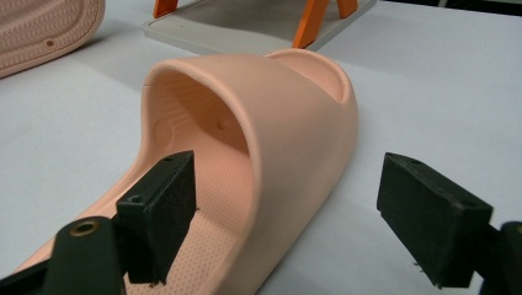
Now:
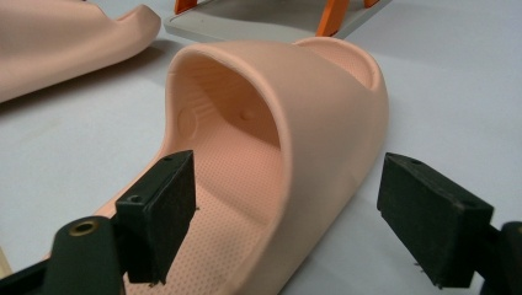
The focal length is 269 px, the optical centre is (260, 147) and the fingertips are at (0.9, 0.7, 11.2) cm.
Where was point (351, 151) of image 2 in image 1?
[321, 162]
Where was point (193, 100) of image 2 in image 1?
[170, 111]
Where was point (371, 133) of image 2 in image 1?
[340, 144]
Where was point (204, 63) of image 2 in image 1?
[179, 76]
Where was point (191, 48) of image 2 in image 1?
[166, 63]
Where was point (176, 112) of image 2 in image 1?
[152, 123]
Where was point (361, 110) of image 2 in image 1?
[330, 122]
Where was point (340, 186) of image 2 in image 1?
[310, 195]
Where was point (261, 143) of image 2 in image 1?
[237, 153]
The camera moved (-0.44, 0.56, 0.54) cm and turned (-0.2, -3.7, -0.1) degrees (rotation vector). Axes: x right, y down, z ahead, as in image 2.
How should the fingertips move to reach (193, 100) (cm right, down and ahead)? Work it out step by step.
Match in image 1: (170, 111)
Lens distortion: small
With the camera's turn undone = (170, 111) rotated by (0.2, 3.7, 0.1) degrees = (189, 111)
Disparity in y = 111 - 100 = 11 px
Pixels from centre = 111 - 147 = -36 px
Depth = (focal length * move down - pixels from centre * move ahead) / disparity = (269 * 0.56 - (-36) * 0.54) / 11 = (150.64 - (-19.44)) / 11 = 170.08 / 11 = 15.5 cm
Right of the camera = (x - centre x) * depth / focal length = (193 - 260) * 15.5 / 269 = -3.9 cm
Down from the camera = (y - centre y) * depth / focal length = (100 - 147) * 15.5 / 269 = -2.7 cm
From the fingertips = (right, down, depth) - fingertips = (-3.9, -2.7, 15.5) - (0.9, 0.7, 11.2) = (-4.8, -3.4, 4.3) cm
Is that point where the fingertips would close? no
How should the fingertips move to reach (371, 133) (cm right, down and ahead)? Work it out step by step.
Match in image 1: (340, 144)
Lens distortion: small
With the camera's turn undone = (340, 144) rotated by (0.2, 3.7, 0.1) degrees = (359, 143)
Disparity in x = 359 - 371 = -12 px
Pixels from centre = 359 - 260 = 99 px
Depth = (focal length * move right - pixels from centre * move ahead) / disparity = (269 * (-0.44) - 99 * 0.54) / (-12) = (-118.36 - 53.46) / (-12) = -171.82 / (-12) = 14.3 cm
Right of the camera = (x - centre x) * depth / focal length = (371 - 260) * 14.3 / 269 = 5.9 cm
Down from the camera = (y - centre y) * depth / focal length = (133 - 147) * 14.3 / 269 = -0.7 cm
From the fingertips = (right, down, depth) - fingertips = (5.9, -0.7, 14.3) - (0.9, 0.7, 11.2) = (5.0, -1.4, 3.1) cm
Is that point where the fingertips would close? no
